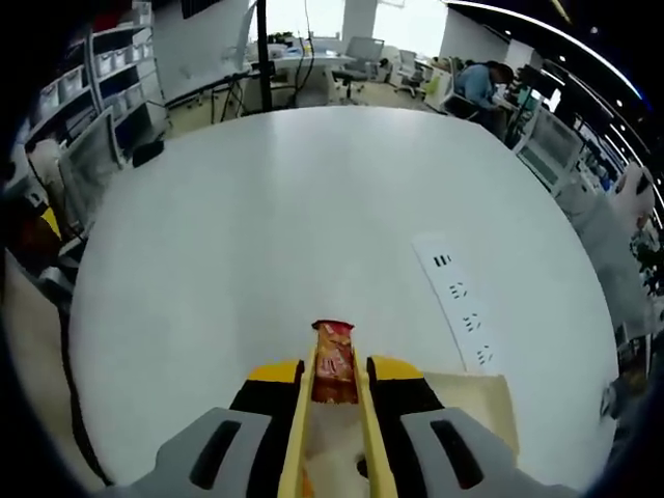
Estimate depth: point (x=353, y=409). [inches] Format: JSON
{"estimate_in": 6.2}
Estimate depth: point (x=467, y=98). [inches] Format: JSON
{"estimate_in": 51.4}
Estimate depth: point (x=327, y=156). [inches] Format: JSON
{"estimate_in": 13.5}
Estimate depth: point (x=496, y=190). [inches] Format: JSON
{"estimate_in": 13.9}
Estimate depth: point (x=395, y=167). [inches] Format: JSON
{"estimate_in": 13.5}
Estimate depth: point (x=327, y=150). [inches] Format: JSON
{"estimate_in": 13.9}
